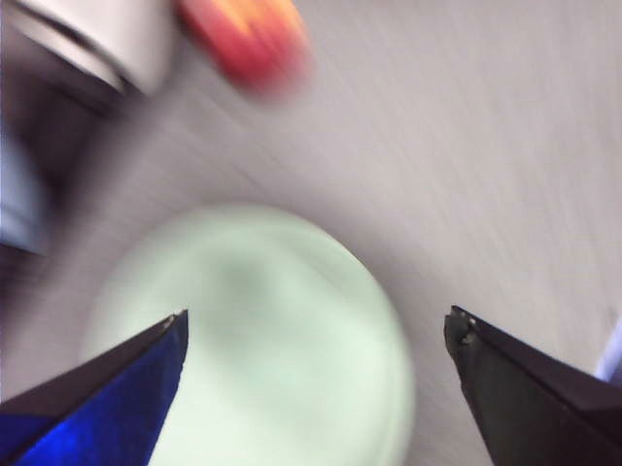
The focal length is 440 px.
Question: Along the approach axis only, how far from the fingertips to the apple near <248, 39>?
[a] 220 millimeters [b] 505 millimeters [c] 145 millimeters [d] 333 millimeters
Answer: [a]

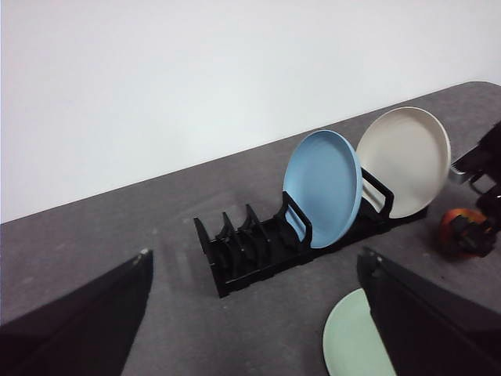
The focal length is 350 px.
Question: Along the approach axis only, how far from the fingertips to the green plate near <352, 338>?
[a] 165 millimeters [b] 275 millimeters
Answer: [b]

